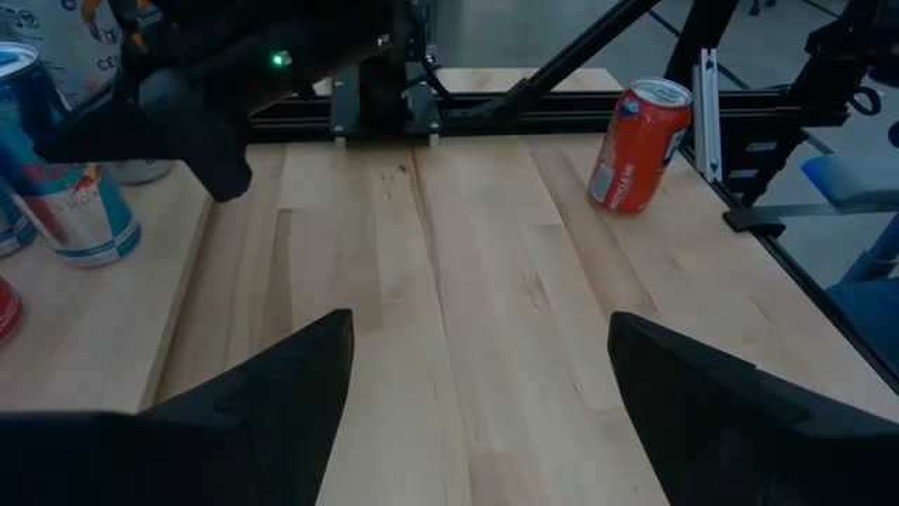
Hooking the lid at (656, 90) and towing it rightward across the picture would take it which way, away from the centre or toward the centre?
away from the centre
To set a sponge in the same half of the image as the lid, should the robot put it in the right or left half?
right
